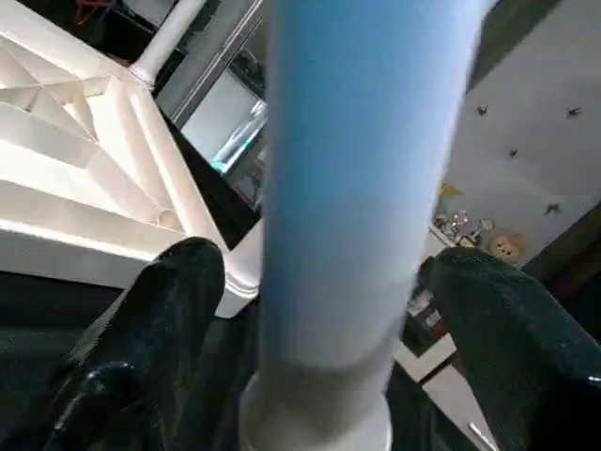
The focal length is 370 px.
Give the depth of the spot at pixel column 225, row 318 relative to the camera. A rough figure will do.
Roughly 38 cm.
